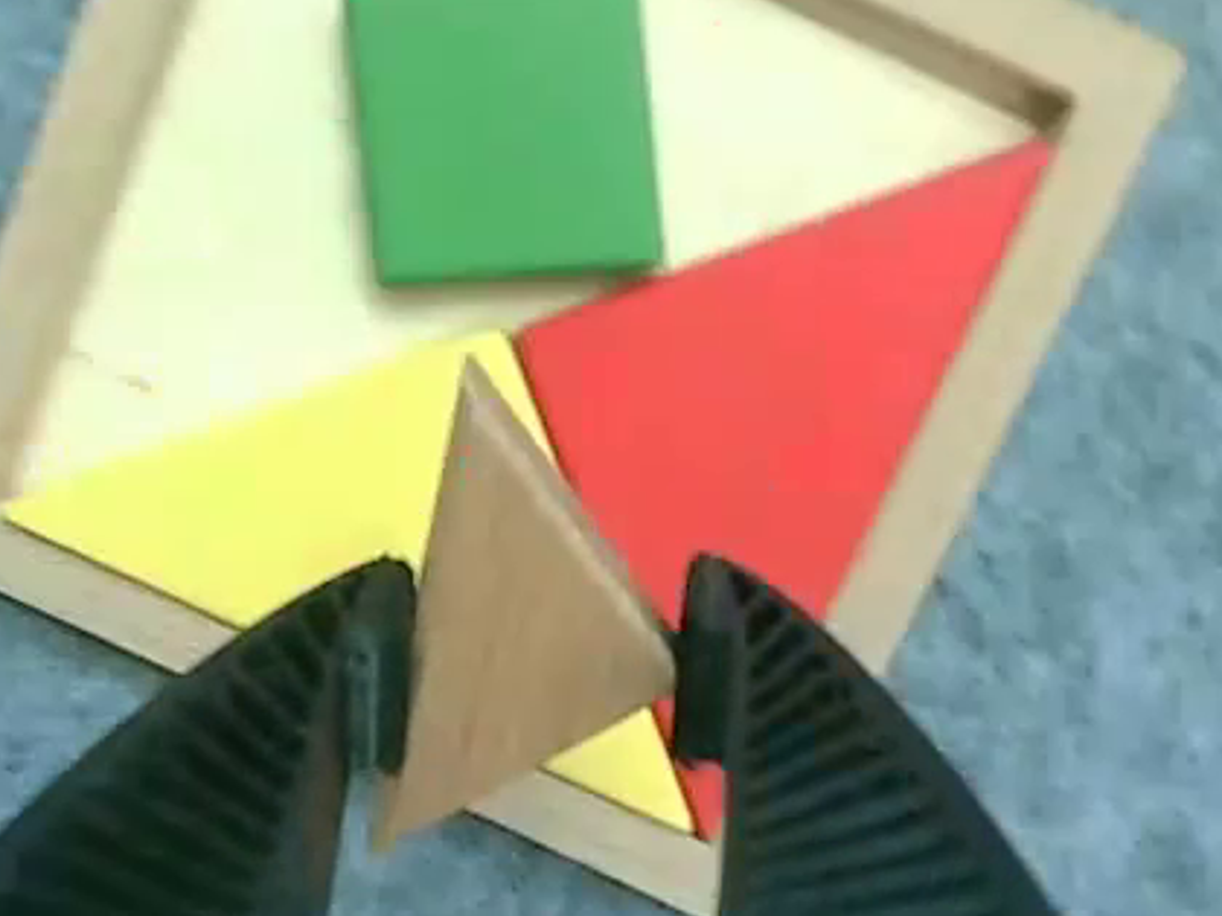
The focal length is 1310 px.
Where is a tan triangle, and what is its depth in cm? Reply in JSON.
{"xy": [501, 629], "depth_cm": 11.2}
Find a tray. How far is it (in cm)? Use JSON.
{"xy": [109, 94], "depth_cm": 15.8}
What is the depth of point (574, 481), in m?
0.16
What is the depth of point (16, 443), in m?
0.17
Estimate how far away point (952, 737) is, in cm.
17.2
